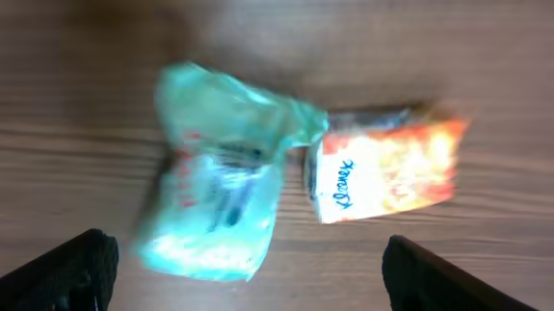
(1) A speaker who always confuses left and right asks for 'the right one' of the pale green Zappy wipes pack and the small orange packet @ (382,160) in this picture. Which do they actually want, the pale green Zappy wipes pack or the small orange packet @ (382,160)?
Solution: the pale green Zappy wipes pack
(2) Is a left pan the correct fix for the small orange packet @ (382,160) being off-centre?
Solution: no
